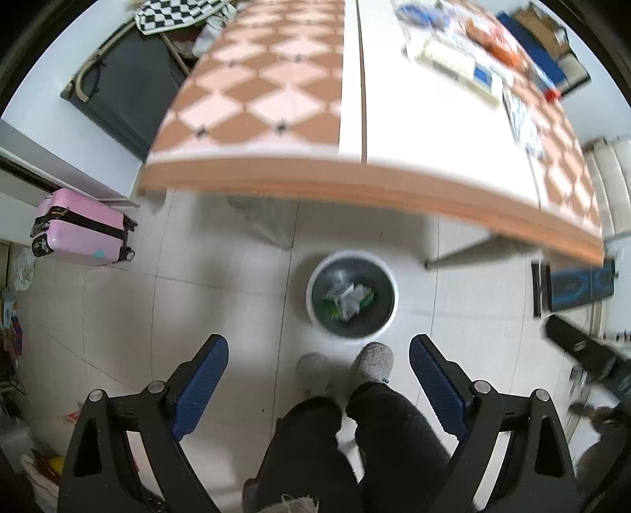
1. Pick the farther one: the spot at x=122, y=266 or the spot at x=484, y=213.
The spot at x=122, y=266
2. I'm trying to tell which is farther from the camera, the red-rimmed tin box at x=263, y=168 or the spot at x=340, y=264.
No red-rimmed tin box visible
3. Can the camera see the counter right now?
Yep
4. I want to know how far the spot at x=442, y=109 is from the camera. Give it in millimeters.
Approximately 225 mm
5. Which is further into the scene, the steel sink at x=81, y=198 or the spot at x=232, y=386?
Not found
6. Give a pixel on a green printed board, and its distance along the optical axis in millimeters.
Green printed board not visible
